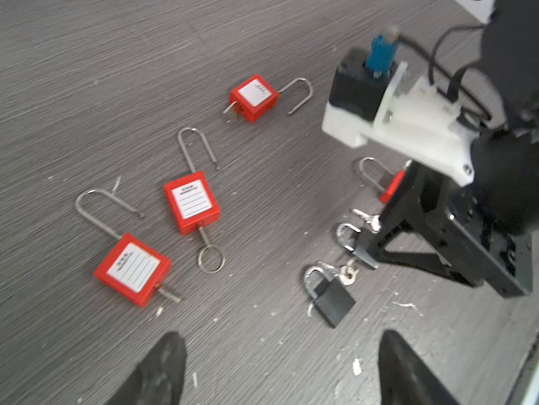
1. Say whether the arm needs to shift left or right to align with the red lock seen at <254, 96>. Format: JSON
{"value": "left"}
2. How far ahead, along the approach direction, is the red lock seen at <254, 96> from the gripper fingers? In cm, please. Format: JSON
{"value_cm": 31.0}
